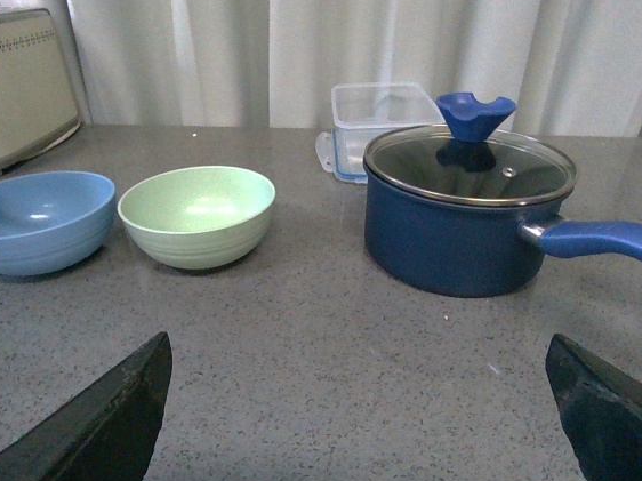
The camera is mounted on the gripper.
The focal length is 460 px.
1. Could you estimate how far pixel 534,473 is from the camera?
It's 23.5 cm away.
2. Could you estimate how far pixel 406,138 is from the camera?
It's 41.8 cm away.
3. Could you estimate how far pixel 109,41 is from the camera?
It's 68.6 cm away.
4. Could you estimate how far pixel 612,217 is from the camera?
It's 49.1 cm away.
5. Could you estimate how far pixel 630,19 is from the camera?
It's 64.2 cm away.
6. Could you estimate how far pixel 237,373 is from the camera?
It's 29.2 cm away.
